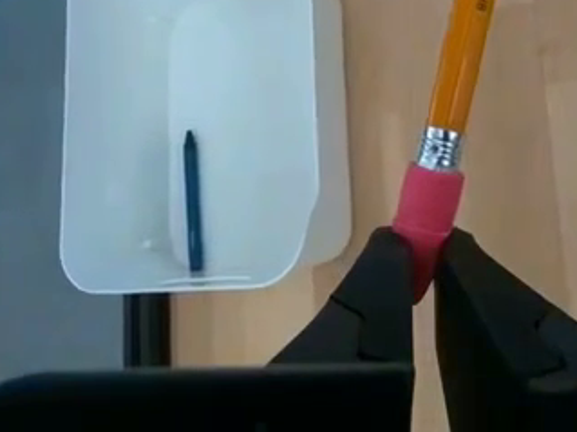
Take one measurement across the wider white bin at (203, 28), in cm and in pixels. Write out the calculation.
Actual size ≈ 15.2 cm
Edge pixels: (66, 99), (344, 87)
Apparent size = sqrt((344 - 66)^2 + (99 - 87)^2) = 278 px
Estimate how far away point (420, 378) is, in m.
0.32
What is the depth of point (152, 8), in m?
0.37
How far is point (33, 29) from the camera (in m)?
1.56
